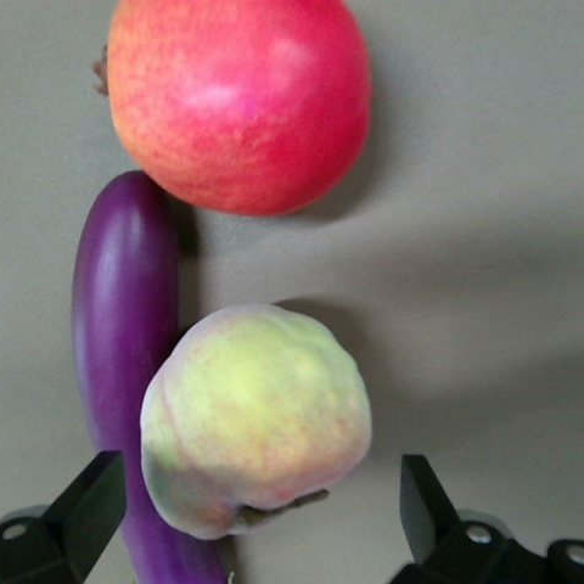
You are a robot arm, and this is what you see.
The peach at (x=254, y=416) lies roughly 0.041 metres from the fingertips.
